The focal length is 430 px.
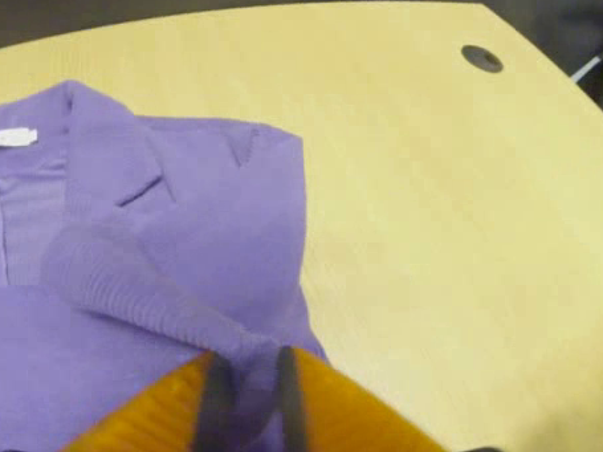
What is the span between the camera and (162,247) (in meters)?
0.236

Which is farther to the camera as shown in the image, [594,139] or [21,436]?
[594,139]

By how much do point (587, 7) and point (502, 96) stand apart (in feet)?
1.257

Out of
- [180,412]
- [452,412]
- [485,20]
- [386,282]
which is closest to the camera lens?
[180,412]

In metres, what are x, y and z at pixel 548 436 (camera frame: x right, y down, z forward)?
(0.166, 0.165, 0.215)

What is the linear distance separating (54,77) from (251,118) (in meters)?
0.208

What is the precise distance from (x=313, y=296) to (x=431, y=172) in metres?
0.155

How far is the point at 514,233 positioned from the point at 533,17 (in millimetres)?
504

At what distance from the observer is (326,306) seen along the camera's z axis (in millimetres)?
255

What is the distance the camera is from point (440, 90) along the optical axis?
0.396 metres

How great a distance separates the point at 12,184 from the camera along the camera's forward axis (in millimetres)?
256

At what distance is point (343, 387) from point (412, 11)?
1.816 feet

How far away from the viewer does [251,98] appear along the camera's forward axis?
35.3cm

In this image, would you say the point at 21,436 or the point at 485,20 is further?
the point at 485,20

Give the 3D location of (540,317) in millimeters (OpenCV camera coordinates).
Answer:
(172, 79, 266)

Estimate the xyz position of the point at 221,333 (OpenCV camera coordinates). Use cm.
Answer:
(-3.3, 5.3, 17.5)

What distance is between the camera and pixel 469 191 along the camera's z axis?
324 mm

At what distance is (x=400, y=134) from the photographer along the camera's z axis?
0.351 metres

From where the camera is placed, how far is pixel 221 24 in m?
0.417

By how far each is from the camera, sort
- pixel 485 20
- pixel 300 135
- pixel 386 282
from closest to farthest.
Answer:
pixel 386 282 → pixel 300 135 → pixel 485 20

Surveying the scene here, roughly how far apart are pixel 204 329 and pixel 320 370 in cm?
6.4

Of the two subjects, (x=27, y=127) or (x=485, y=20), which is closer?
(x=27, y=127)

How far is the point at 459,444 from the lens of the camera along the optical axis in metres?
0.211
